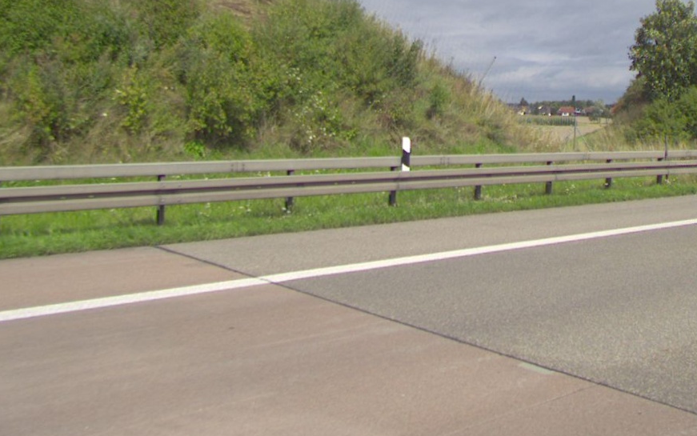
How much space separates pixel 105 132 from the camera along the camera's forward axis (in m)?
15.1

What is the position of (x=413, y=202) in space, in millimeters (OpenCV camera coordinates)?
(1125, -265, 13610)

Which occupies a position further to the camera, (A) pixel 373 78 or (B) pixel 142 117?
(A) pixel 373 78

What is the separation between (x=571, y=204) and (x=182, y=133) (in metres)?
7.63

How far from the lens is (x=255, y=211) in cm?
1250

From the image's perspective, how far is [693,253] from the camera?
912 cm

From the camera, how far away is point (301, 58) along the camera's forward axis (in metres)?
18.1

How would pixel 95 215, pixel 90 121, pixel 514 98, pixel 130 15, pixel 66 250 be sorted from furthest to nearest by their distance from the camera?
pixel 514 98
pixel 130 15
pixel 90 121
pixel 95 215
pixel 66 250

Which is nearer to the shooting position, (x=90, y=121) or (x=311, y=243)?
(x=311, y=243)

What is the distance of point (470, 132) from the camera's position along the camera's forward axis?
2053 centimetres

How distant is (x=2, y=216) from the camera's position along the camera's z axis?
33.2 ft

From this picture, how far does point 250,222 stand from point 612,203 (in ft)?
24.4

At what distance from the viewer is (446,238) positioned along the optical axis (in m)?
10.7

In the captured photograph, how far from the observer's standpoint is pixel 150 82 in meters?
15.7

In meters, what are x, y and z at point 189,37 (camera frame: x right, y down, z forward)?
(-3.47, -3.84, 17.66)

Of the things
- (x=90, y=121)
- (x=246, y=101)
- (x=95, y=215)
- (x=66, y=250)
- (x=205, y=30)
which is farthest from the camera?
(x=205, y=30)

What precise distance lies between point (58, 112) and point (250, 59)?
14.8 feet

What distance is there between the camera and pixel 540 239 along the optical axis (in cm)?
1074

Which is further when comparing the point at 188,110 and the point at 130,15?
the point at 130,15

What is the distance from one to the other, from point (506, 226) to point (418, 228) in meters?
1.40

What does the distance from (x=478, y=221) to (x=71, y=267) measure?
19.9ft

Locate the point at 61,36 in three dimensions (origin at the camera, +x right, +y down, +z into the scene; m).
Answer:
(-5.38, -3.33, 15.49)

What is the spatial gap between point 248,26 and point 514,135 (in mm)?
7964
